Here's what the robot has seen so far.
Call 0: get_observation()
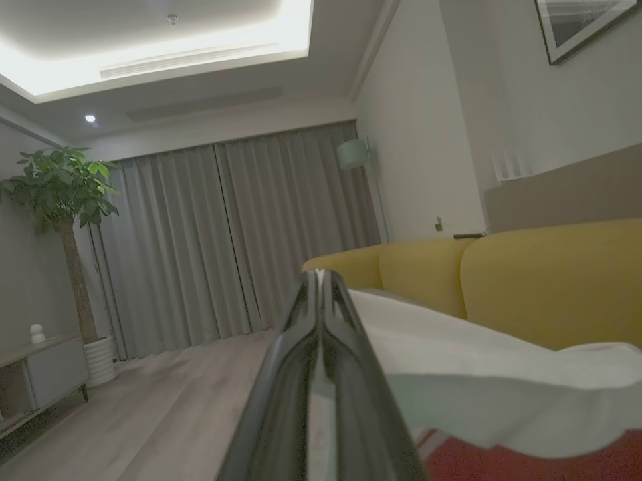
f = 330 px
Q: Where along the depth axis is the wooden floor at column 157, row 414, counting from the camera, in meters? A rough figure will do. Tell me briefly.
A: About 1.8 m.
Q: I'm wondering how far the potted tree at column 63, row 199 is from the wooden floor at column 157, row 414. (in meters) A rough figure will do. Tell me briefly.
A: Somewhere around 1.8 m.
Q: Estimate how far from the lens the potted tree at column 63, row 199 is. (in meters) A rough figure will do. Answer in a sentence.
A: The depth is 2.4 m.
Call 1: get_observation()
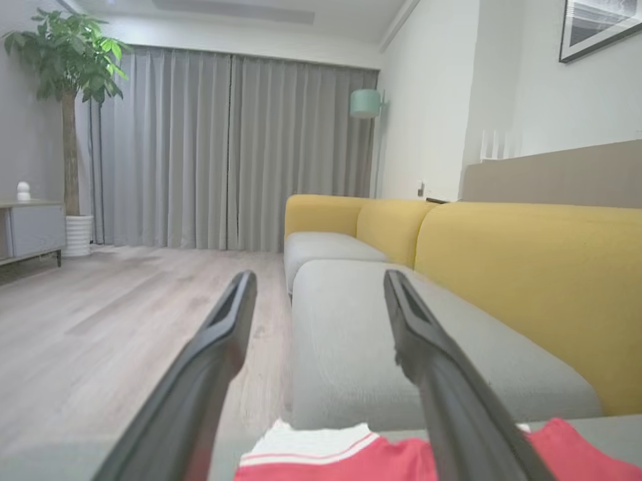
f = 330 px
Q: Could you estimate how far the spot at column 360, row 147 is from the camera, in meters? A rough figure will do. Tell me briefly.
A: 3.7 m or so.
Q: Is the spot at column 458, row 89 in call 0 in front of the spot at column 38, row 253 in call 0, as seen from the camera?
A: Yes.
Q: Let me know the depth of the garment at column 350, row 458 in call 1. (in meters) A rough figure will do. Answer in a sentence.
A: The depth is 0.3 m.
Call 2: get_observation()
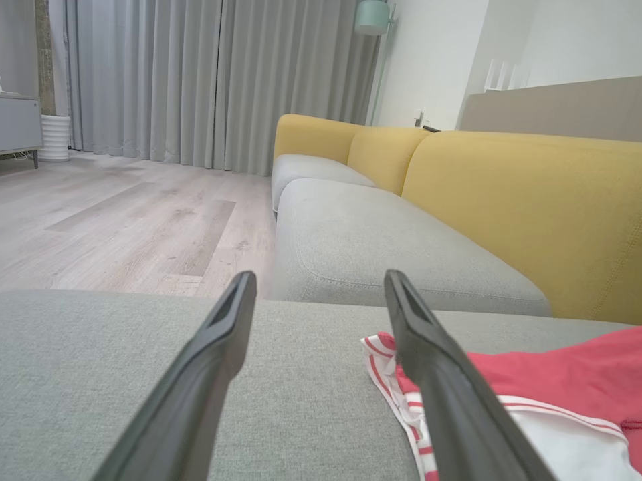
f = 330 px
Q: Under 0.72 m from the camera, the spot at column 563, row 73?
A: No.
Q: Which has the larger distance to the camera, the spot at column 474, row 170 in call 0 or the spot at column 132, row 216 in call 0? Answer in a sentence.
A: The spot at column 132, row 216 in call 0 is deeper.
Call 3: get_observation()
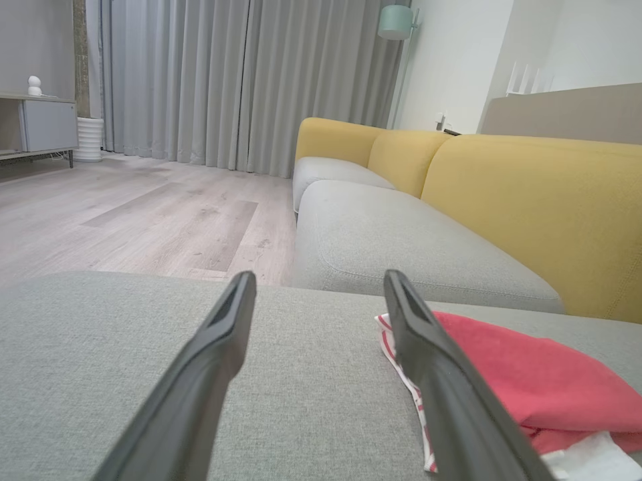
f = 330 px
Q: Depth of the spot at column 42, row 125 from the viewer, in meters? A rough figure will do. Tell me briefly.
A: Depth: 2.1 m.
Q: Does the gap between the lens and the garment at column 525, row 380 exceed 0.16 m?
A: Yes.
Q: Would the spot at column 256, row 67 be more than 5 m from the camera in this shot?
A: No.
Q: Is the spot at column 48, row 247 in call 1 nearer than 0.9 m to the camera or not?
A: No.
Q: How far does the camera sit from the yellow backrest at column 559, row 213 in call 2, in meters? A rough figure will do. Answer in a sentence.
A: It's about 0.8 m away.
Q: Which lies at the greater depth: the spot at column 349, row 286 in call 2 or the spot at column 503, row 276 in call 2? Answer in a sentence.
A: The farther one is the spot at column 503, row 276 in call 2.
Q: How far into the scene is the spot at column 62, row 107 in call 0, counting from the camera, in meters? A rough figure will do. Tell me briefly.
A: 2.7 m.
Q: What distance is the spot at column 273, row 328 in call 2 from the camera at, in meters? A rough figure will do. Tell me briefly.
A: 0.3 m from the camera.
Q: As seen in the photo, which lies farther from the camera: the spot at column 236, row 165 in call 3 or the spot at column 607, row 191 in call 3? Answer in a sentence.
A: The spot at column 236, row 165 in call 3 sits farther back.
